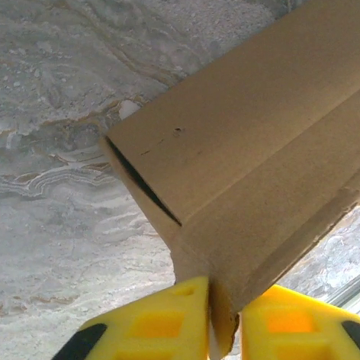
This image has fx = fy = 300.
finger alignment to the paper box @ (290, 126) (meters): right by 0.03; up by 0.04
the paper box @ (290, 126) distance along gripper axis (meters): 0.05
